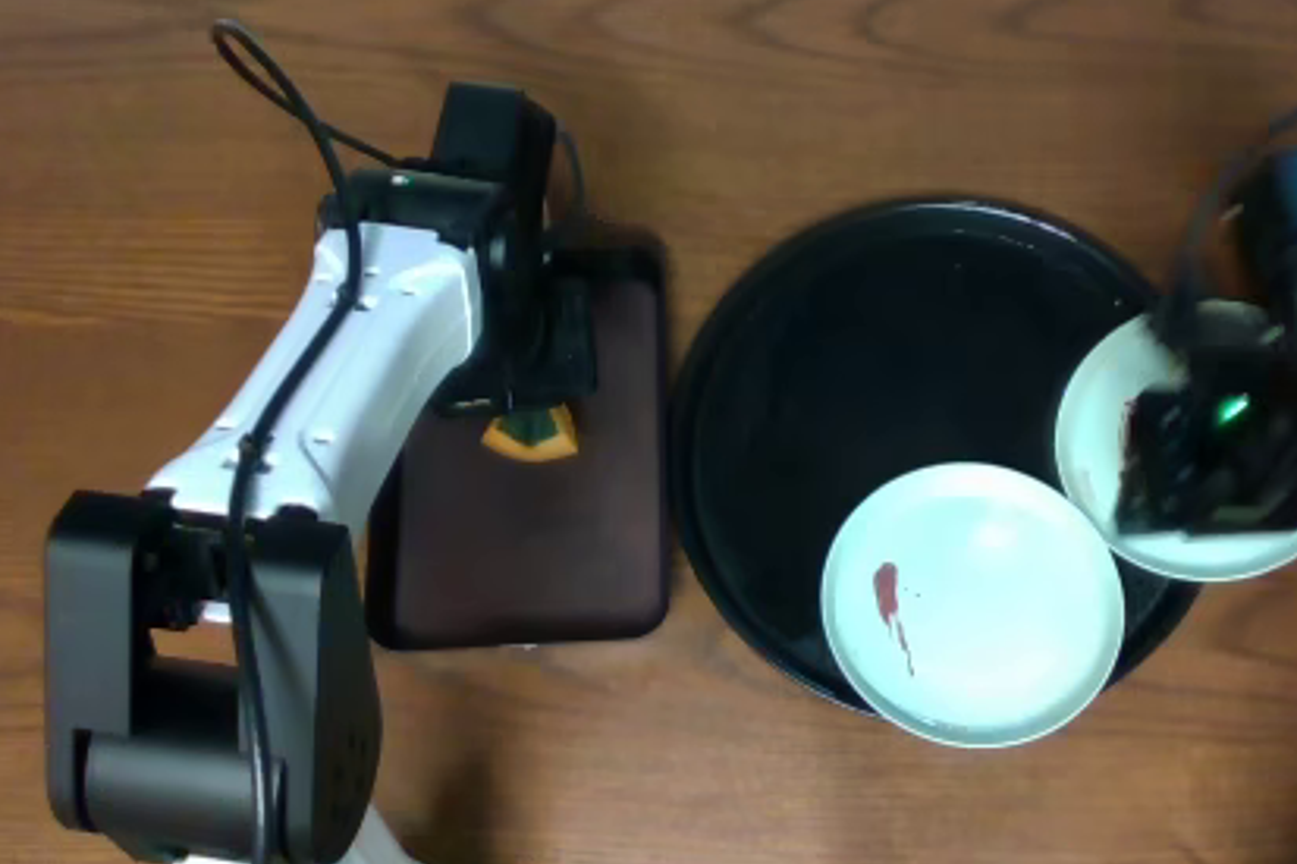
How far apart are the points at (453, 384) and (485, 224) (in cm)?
19.4
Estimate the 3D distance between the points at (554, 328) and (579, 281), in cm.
3.1
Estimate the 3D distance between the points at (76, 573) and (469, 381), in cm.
35.5
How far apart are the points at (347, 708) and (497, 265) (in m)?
0.222
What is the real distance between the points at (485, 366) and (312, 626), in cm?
31.6
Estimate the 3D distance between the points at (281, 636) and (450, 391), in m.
0.356
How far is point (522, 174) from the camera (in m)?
0.719
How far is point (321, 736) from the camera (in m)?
0.467
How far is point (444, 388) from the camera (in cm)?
79.9
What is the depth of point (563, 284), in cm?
80.9
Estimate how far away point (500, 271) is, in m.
0.635
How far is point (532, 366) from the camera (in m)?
0.781
